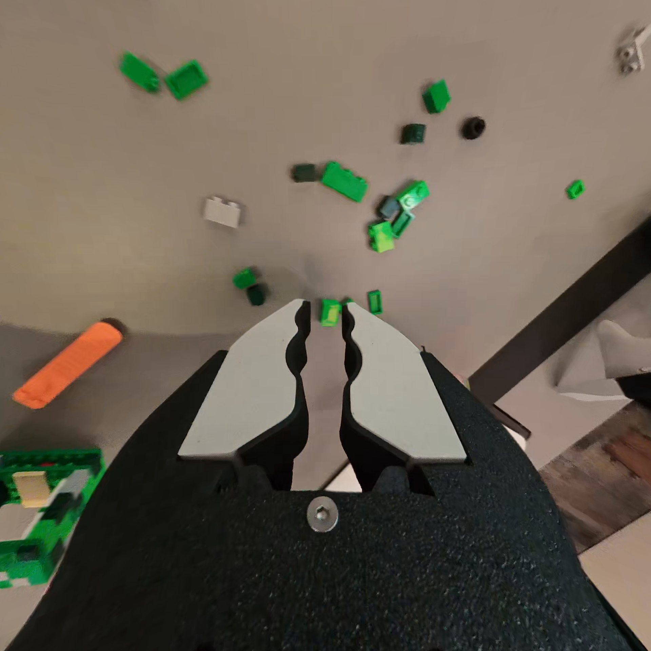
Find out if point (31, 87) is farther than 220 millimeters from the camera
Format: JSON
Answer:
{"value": false}
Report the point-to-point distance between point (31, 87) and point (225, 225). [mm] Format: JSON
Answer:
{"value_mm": 89}
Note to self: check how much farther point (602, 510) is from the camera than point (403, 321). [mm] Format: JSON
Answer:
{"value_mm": 1950}
